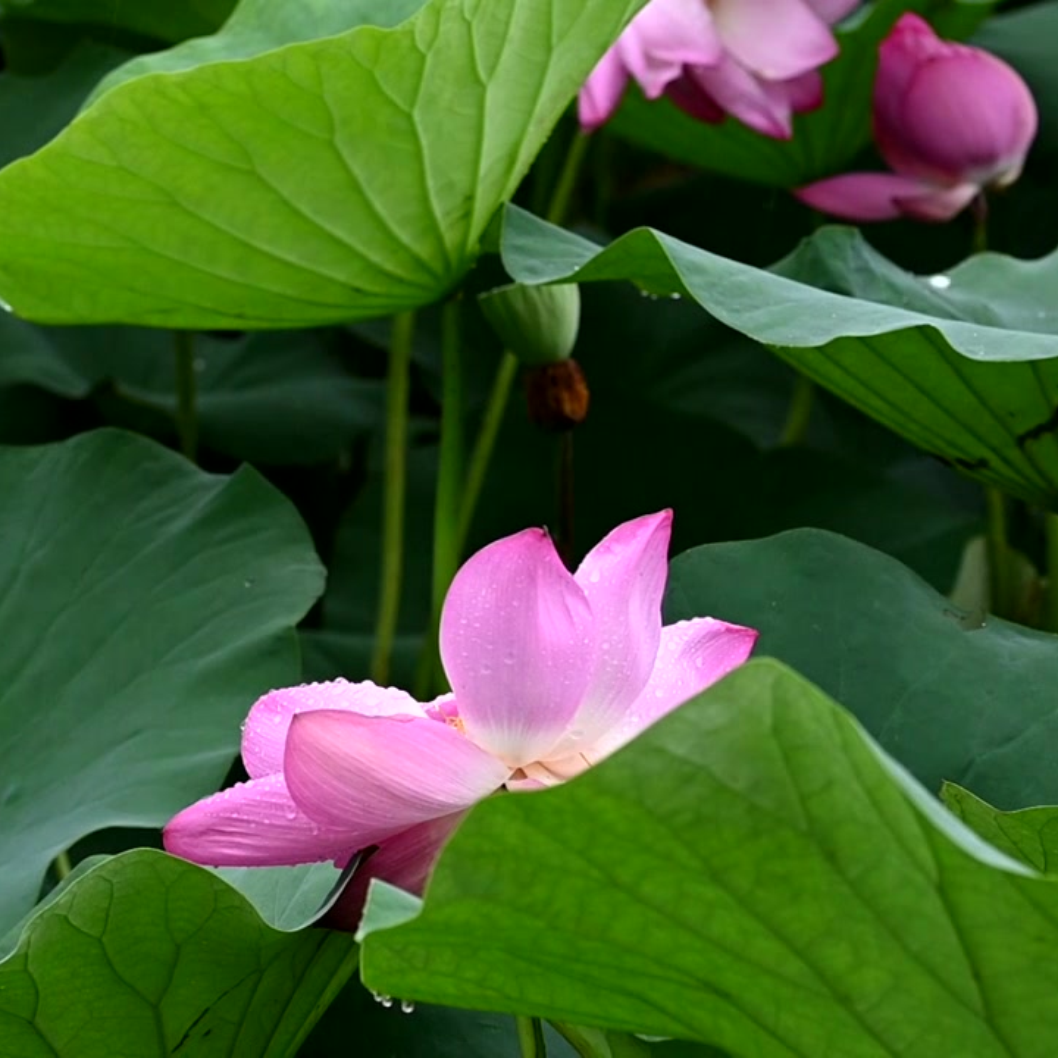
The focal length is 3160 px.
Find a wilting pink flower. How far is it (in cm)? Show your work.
Position in the image: (478, 736)
Endpoints: (196, 861), (748, 629)
Span in pixels = √((748 − 196)² + (861 − 629)²) = 599 px
True span ≈ 22.0 cm
Depth = focal length × true span / span in pixels = 3160 × 22.0 / 599 = 116.1 cm
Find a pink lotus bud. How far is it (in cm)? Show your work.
Position in the image: (935, 131)
Endpoints: (854, 219), (999, 60)
Span in pixels = √((999 − 854)² + (219 − 60)²) = 215 px
True span ≈ 12.2 cm
Depth = focal length × true span / span in pixels = 3160 × 12.2 / 215 = 179.3 cm
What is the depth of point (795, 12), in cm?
178.1
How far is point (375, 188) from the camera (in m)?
1.475
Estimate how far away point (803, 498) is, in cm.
202.0
